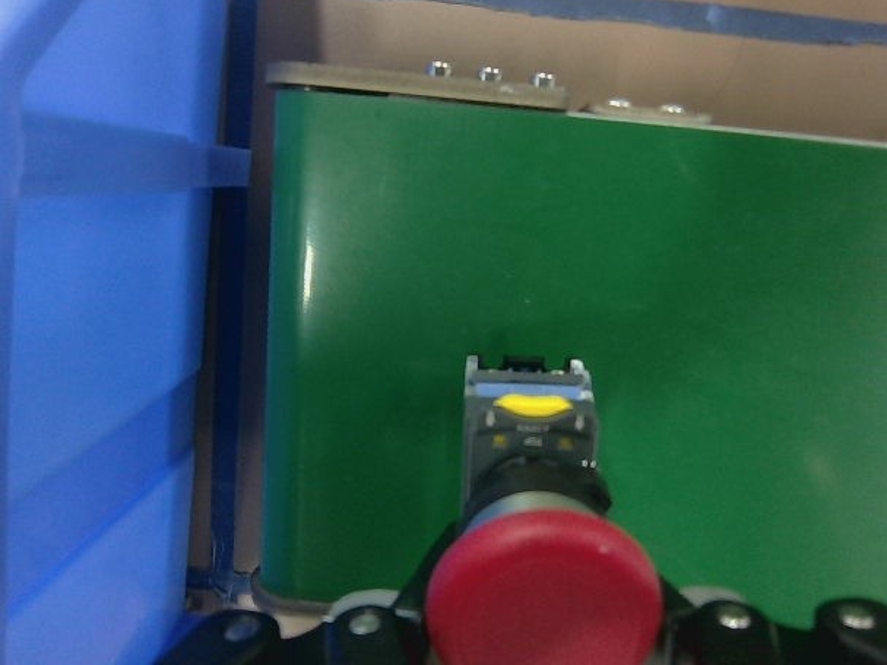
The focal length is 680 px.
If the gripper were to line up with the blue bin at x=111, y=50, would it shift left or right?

left

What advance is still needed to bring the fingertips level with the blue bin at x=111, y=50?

0.5 centimeters more.

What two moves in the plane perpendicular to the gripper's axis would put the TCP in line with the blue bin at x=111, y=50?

It's 9.4 centimeters to the left and 11.8 centimeters up.

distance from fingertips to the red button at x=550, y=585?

5.4 centimeters from the fingertips.

